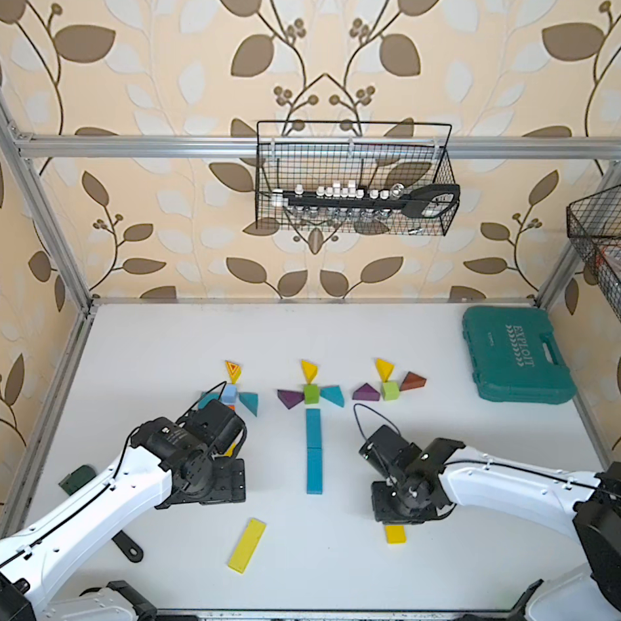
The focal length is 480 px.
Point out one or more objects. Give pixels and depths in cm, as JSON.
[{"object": "brown wooden block", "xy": [412, 380], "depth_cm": 104.4}, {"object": "purple triangular prism block", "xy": [290, 398], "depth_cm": 103.4}, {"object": "yellow triangle block red pattern", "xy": [234, 370], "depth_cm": 106.4}, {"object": "green plastic tool case", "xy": [515, 355], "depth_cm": 105.7}, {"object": "yellow-green rectangular block", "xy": [249, 541], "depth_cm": 85.8}]
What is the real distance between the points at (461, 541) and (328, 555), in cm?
24.2
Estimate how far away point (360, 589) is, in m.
0.821
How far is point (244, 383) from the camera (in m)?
1.074
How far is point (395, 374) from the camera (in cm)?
108.2
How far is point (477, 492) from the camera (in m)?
0.581
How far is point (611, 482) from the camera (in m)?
0.476
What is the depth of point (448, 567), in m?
0.840
